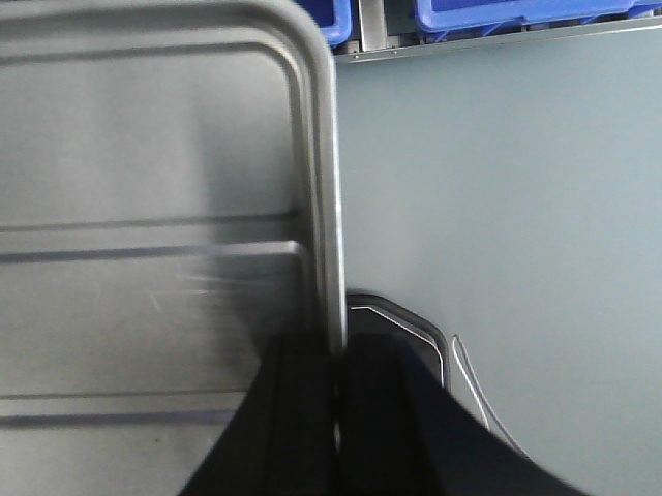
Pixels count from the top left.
Taking depth into account, the surface at [358, 302] and the surface at [108, 94] are 104.7 cm apart.
From the viewpoint of this photo, the surface at [471, 181] is 94.0 cm away.
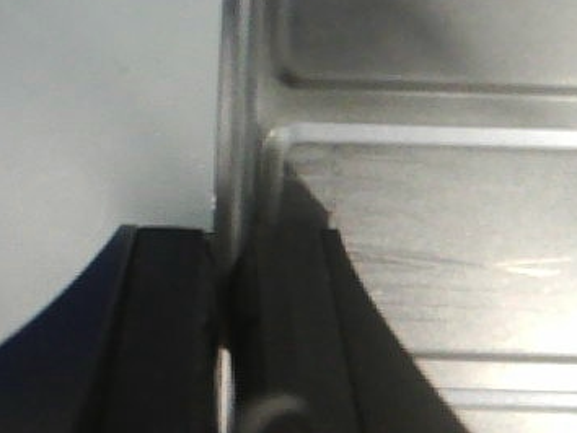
Taking depth into account, the surface at [491, 243] and the surface at [201, 363] are 7.1 cm apart.
From the viewpoint of this photo, the surface at [478, 126] is 13.2 cm away.
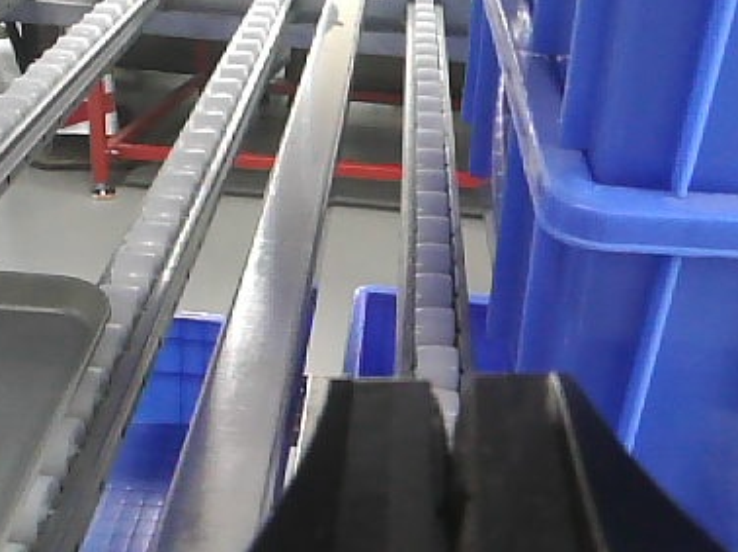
Taking depth into account, the surface at [168, 535] and the surface at [38, 80] are 57.9 cm apart.
From the viewpoint of this photo, the surface at [303, 488] is 9.4 cm away.
